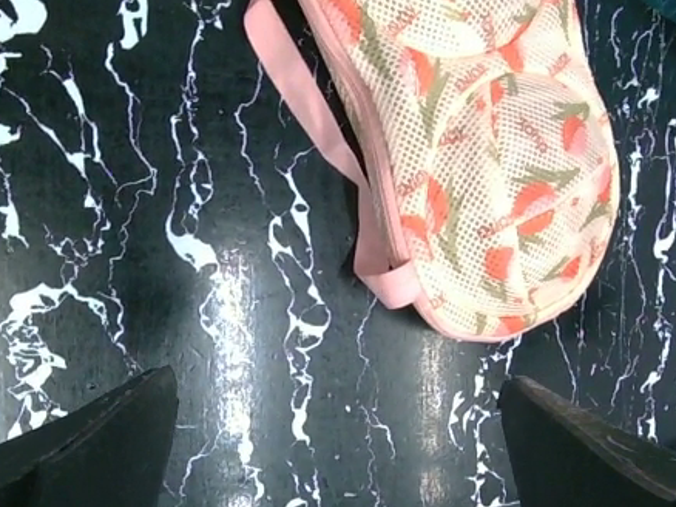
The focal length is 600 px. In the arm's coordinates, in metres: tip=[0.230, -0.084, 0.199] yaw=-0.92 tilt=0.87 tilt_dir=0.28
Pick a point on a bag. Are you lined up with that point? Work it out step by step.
Bag: pixel (445, 28)
Where the gripper would land if it went straight down: (204, 315)
Error right in the image ≈ 0.115 m
Error up in the image ≈ 0.153 m
Image right, in the arm's axes = (cos(yaw), sin(yaw)) = (cos(-0.92), sin(-0.92)) = (0.606, -0.796)
Image up, in the arm's axes = (-sin(yaw), cos(yaw)) = (0.796, 0.606)
Move = error right * image right + error up * image up = 0.115 * (0.606, -0.796) + 0.153 * (0.796, 0.606) = (0.191, 0.001) m
Goal = tip + move = (0.230, -0.084) + (0.191, 0.001) = (0.421, -0.083) m
Length of the move = sqrt(0.191^2 + 0.001^2) = 0.191 m
Lined up (within 0.02 m)? 0.191 >= 0.02, so no
